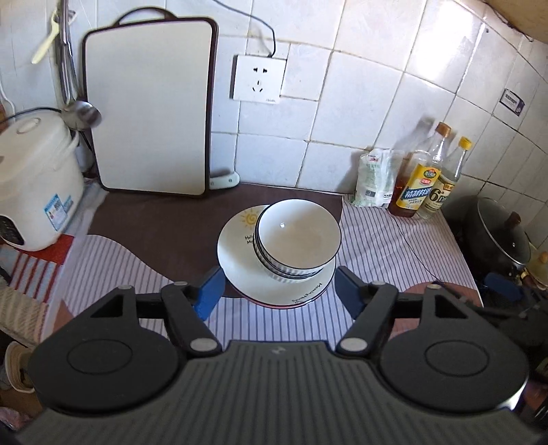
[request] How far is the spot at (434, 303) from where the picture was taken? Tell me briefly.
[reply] Roughly 7.5 centimetres.
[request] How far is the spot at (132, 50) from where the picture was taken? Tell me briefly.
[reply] Roughly 34.3 centimetres.
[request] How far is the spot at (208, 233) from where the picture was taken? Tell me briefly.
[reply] Roughly 49.1 centimetres.
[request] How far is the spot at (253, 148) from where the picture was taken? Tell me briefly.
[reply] Roughly 54.9 centimetres.
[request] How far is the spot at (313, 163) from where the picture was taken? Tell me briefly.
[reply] Roughly 58.3 centimetres.
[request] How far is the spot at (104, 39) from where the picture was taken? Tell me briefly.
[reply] Roughly 31.5 centimetres.
